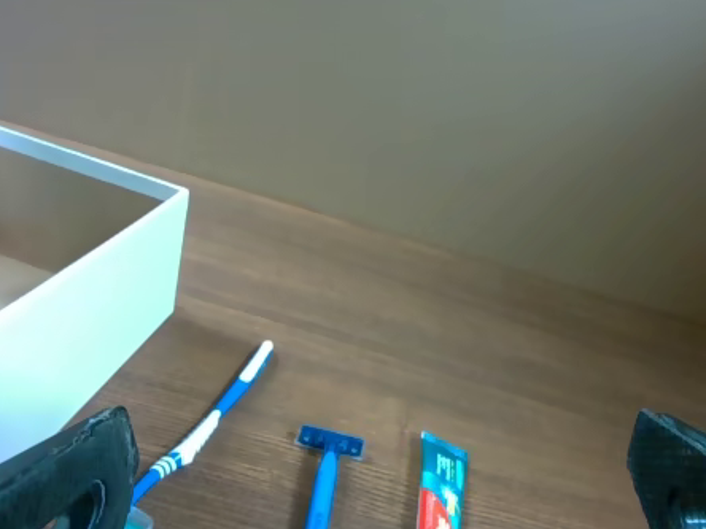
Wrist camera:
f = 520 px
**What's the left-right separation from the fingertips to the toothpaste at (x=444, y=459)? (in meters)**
Just about 0.030 meters to the right.

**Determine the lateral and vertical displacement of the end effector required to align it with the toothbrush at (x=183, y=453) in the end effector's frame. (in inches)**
Move 4.5 inches to the left and 5.7 inches down.

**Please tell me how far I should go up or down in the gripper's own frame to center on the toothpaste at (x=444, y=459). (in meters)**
It's 0.188 meters down.

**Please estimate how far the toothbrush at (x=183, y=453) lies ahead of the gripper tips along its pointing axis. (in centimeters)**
13.1 centimeters from the fingertips.

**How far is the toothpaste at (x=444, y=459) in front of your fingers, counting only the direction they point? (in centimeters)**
16.8 centimeters or so.

